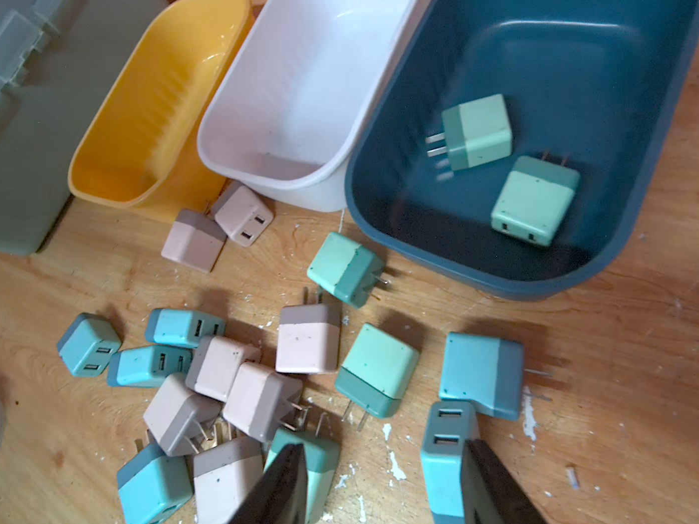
### At what distance from the camera does the white bin appear? I need it in mm. A rough figure will do. Number only.
365

### How wide is the mint green plug seen at 528,214, for grasping purposes? I need it in mm. A rough figure will do. Number only.
41

### Can you tell me whether the light blue plug seen at 89,345 or the mint green plug seen at 528,214 is closer to the camera?
mint green plug

